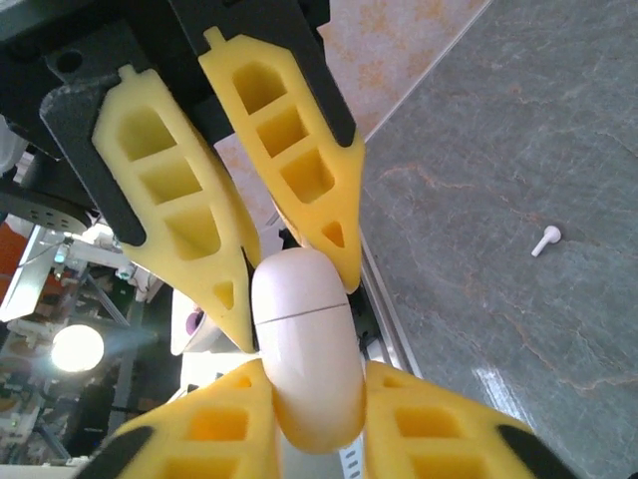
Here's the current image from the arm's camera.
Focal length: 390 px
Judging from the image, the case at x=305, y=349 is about 4 cm long.
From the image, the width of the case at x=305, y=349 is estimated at 2 cm.
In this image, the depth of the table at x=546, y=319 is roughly 35 cm.
